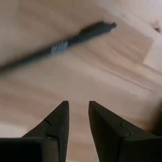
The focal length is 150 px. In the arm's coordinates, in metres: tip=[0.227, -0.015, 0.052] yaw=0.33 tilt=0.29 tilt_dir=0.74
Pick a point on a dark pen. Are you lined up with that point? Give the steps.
Dark pen: at (55, 45)
Spot straight below the gripper: (60, 83)
Gap right in the picture ≈ -0.006 m
Gap up in the picture ≈ 0.044 m
Picture right, in the arm's axes = (cos(yaw), sin(yaw)) = (cos(0.33), sin(0.33)) = (0.946, 0.324)
Picture up, in the arm's axes = (-sin(yaw), cos(yaw)) = (-0.324, 0.946)
Move = gap right × picture right + gap up × picture up = -0.006 × (0.946, 0.324) + 0.044 × (-0.324, 0.946) = (-0.020, 0.040) m
New position = tip + move = (0.227, -0.015) + (-0.020, 0.040) = (0.207, 0.025) m
Distance to move = √((-0.020)² + 0.040²) = 0.045 m
Lined up (within 0.02 m)? 0.045 ≥ 0.02, so no
